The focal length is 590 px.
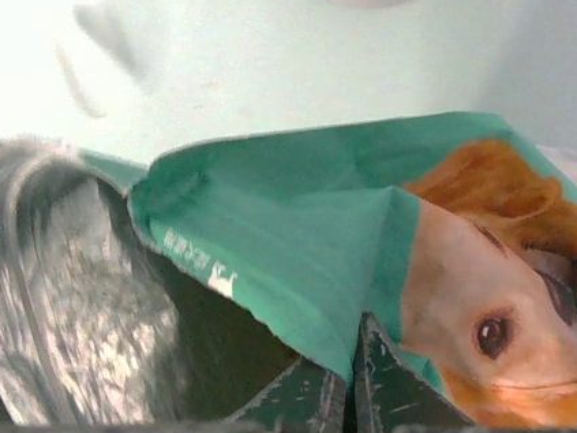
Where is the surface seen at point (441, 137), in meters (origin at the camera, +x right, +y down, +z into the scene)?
(0.044, -0.023, 0.167)

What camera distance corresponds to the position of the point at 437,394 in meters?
0.087

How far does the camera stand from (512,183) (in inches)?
6.80

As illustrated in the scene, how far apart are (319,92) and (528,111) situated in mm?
157

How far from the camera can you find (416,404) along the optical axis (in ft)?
0.272

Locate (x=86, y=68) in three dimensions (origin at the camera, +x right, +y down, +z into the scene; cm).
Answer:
(-16.0, -11.8, 49.8)

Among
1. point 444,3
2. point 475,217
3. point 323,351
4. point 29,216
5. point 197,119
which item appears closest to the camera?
point 323,351

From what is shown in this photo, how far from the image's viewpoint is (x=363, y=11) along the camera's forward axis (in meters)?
0.449

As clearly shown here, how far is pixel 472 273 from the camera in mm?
155

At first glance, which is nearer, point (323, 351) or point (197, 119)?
point (323, 351)

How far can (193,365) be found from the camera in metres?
0.133

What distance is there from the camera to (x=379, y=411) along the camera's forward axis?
8.0 centimetres

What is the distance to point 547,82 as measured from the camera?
0.419m

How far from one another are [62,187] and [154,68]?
0.363m

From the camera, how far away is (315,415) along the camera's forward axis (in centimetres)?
8.1

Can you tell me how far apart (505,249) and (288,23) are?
13.35 inches

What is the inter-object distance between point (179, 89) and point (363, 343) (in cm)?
40.0

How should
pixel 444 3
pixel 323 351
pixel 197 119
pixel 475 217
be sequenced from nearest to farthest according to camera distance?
pixel 323 351 < pixel 475 217 < pixel 444 3 < pixel 197 119

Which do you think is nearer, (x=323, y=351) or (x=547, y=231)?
(x=323, y=351)

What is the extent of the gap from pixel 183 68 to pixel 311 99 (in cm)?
10.5

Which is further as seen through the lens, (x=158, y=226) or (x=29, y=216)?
(x=29, y=216)

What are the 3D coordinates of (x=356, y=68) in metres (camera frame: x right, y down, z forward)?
(0.053, -0.112, 0.450)

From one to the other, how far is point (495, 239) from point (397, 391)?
92 millimetres
